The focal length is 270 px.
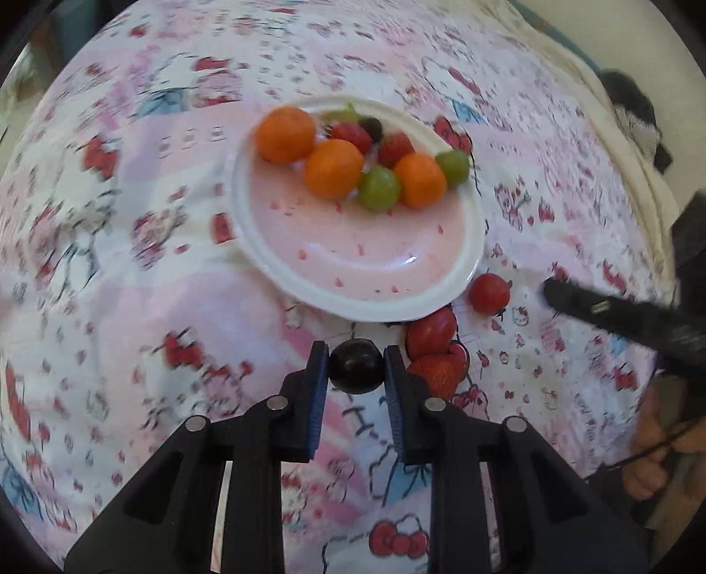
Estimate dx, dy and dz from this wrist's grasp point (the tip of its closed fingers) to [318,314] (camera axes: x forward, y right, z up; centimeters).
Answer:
(3.0, -2.1, 1.7)

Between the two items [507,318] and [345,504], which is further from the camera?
[507,318]

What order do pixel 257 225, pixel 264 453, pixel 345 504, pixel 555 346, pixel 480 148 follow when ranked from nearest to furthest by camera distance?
pixel 264 453, pixel 345 504, pixel 257 225, pixel 555 346, pixel 480 148

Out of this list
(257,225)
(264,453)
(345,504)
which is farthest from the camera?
(257,225)

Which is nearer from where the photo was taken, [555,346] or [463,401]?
[463,401]

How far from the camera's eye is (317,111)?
19.6cm

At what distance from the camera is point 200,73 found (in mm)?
171

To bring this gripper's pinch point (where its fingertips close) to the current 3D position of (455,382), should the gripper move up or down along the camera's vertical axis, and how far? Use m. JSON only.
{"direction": "down", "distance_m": 0.024}

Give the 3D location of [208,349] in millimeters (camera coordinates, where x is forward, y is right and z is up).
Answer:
(131, -80, -36)

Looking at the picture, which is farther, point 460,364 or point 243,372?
point 460,364

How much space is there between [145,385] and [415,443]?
0.141 meters

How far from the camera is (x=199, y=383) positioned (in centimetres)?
12.6

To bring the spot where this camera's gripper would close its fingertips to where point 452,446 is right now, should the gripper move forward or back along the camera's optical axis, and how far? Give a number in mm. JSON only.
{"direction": "back", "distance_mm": 71}

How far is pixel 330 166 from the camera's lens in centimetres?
16.5

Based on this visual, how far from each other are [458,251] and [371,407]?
131mm

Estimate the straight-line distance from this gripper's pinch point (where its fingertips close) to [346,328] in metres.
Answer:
0.037

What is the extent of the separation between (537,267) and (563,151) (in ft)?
0.932

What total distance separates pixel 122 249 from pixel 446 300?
224mm

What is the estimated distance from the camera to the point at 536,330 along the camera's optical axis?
0.661 ft

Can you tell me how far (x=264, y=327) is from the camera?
0.147m

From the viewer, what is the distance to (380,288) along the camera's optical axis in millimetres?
178

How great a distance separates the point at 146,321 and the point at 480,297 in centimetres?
22.1

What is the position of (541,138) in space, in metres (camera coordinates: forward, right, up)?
(0.290, 0.277, 0.215)

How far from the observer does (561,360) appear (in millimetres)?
195

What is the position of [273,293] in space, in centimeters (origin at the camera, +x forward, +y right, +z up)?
(15.2, -4.7, -0.6)

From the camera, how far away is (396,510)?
126mm

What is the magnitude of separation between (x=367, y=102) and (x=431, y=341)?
0.687 feet
